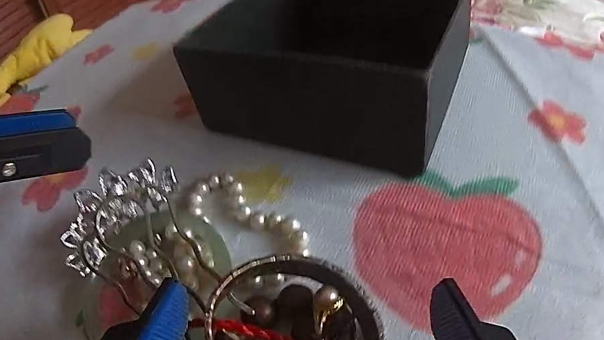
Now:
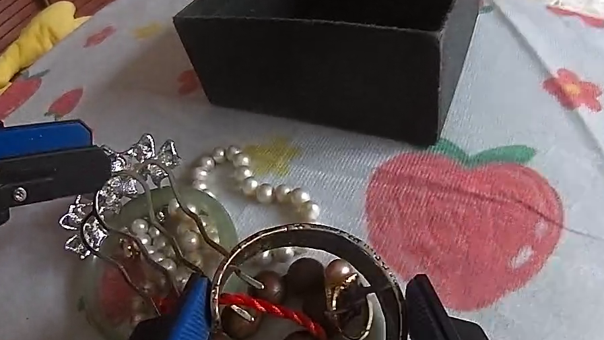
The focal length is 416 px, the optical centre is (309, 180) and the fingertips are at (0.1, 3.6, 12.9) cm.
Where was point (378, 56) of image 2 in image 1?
[367, 93]
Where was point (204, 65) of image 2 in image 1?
[200, 90]
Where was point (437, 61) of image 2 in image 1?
[424, 98]
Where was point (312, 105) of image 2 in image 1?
[304, 136]
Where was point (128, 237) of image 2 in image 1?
[127, 257]
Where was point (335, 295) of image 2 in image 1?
[323, 319]
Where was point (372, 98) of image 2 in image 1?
[361, 131]
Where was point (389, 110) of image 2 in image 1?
[377, 144]
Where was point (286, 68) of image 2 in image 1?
[279, 100]
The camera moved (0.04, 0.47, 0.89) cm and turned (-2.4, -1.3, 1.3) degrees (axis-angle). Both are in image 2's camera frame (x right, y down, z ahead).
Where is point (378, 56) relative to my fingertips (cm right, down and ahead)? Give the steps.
In image 1: (367, 93)
Lens distortion: too large to triangulate
Depth ≈ 15.1 cm
Right of the camera ≈ 2.6 cm
Down from the camera ≈ -4.7 cm
Offset = (right, down, depth) - fingertips = (2.6, -4.7, 15.1) - (0.1, 3.6, 12.9) = (2.5, -8.3, 2.2) cm
If I closed now, would that point be between the fingertips? no
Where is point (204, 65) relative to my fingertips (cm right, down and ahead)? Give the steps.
In image 1: (200, 90)
Lens distortion: too large to triangulate
Depth ≈ 20.1 cm
Right of the camera ≈ -5.3 cm
Down from the camera ≈ -5.8 cm
Offset = (right, down, depth) - fingertips = (-5.3, -5.8, 20.1) - (0.1, 3.6, 12.9) = (-5.4, -9.4, 7.2) cm
If I closed now, would that point be between the fingertips? no
